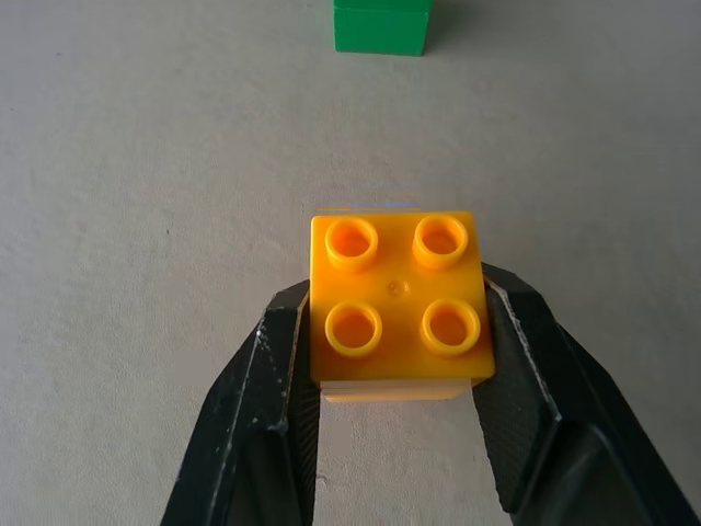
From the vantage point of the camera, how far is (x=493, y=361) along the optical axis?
77mm

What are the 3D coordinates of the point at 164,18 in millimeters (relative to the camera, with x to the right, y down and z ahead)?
(-79, -106, 184)

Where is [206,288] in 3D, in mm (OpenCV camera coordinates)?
(-47, 8, 142)

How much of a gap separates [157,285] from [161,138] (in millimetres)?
59

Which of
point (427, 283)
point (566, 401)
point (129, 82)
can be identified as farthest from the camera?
point (129, 82)

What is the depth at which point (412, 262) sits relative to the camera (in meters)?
0.082

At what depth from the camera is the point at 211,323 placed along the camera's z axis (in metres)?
0.139

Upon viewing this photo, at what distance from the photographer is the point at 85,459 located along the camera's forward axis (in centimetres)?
12.7

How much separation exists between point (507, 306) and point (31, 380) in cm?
14.3

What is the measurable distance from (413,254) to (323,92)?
10.9 cm

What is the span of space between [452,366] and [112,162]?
145mm

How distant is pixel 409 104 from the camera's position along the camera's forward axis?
0.542 ft

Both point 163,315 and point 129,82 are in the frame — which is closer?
point 163,315

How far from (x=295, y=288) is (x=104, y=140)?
0.120 m

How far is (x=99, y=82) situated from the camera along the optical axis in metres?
0.172

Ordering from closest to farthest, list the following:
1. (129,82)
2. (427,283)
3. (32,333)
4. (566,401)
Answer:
(566,401)
(427,283)
(32,333)
(129,82)

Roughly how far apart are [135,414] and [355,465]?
0.223 feet

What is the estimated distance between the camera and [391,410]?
0.125 metres

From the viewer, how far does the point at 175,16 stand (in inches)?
7.24

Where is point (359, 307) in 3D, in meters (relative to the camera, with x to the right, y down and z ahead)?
(0.002, 0.008, 0.077)

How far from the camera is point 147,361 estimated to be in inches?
5.33

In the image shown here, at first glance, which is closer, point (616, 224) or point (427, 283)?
point (427, 283)

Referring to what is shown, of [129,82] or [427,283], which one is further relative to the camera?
[129,82]
